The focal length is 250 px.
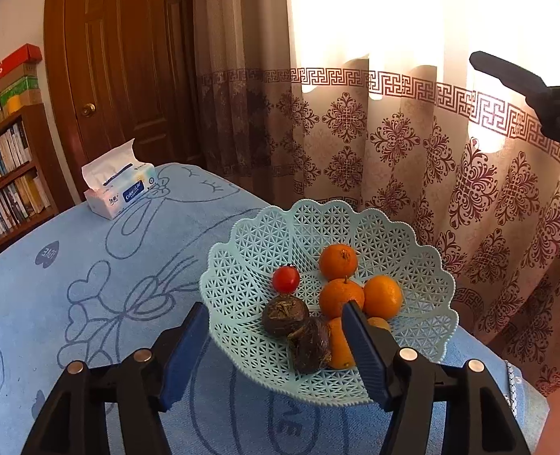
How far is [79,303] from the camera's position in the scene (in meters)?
0.217

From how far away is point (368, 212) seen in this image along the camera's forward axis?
264 mm

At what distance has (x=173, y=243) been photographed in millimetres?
303

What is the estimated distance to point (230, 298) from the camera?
20.1cm

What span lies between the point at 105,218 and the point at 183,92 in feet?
3.372

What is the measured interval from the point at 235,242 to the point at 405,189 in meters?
0.484

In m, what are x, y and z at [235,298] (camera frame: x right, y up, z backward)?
(-0.038, -0.061, -0.205)

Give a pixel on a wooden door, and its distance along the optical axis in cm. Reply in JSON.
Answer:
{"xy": [124, 75], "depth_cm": 88.3}

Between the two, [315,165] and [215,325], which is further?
[315,165]

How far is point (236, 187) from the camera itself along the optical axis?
1.408 ft

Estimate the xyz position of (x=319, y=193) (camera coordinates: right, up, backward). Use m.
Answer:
(0.120, 0.106, -0.752)

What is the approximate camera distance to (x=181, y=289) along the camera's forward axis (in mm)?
245

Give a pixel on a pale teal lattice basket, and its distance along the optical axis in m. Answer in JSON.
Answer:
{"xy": [318, 225], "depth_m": 0.278}

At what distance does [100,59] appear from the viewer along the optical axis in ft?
2.519

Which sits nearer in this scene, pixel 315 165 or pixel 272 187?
pixel 315 165

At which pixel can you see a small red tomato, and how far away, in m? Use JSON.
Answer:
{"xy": [286, 279], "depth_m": 0.227}

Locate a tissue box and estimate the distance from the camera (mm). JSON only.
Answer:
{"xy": [120, 188], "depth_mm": 361}

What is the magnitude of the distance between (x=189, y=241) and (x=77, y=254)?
19.5cm

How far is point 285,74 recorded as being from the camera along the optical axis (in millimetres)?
781

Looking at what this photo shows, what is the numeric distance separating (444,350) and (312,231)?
0.187 m

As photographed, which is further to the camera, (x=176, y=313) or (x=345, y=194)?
(x=345, y=194)
